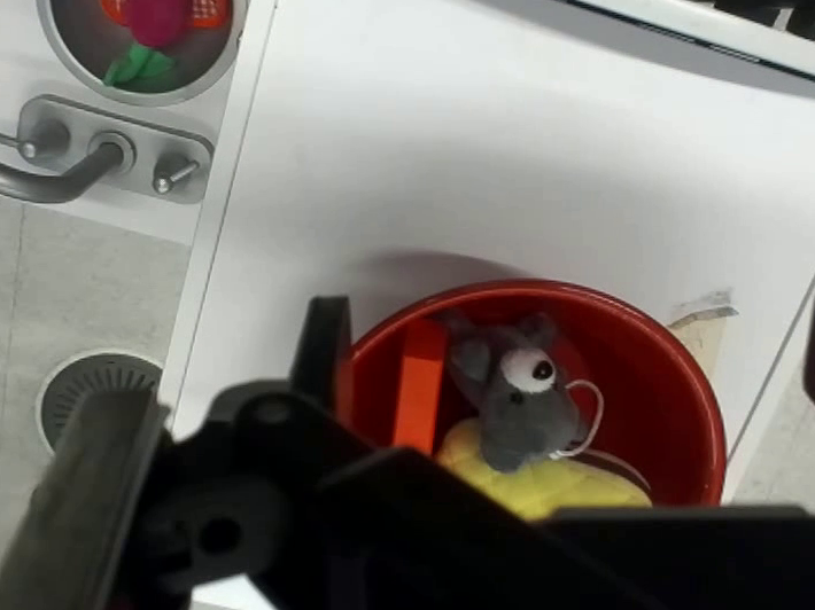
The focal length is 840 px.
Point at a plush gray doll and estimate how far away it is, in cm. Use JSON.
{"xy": [506, 375], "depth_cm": 30.5}
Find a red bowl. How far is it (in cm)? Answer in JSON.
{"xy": [659, 432], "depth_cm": 33.5}
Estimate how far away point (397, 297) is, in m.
0.346
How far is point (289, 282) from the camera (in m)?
0.341
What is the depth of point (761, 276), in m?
0.349
